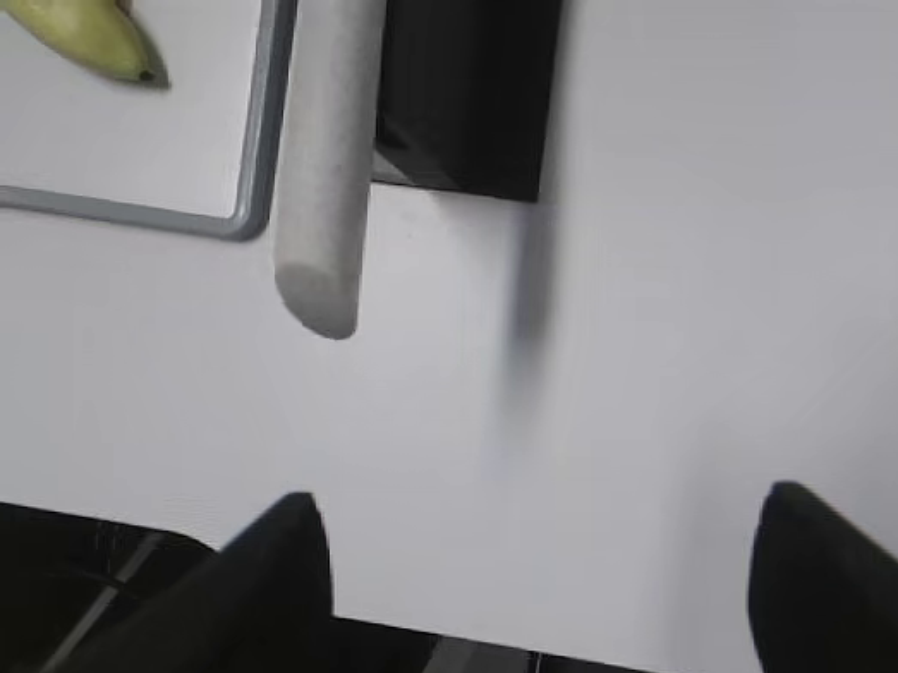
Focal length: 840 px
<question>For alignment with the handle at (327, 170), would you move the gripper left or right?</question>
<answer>left</answer>
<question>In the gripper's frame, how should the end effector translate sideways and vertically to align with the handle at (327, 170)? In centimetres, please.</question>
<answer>5.1 centimetres to the left / 3.4 centimetres up</answer>
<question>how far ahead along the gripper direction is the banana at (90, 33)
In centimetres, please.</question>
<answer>~26.0 centimetres</answer>
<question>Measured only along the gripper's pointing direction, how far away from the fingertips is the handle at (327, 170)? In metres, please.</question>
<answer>~0.113 metres</answer>
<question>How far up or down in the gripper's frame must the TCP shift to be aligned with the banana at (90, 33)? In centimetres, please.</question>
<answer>5.9 centimetres up</answer>
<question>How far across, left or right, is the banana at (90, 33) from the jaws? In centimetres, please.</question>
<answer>17.1 centimetres to the left</answer>
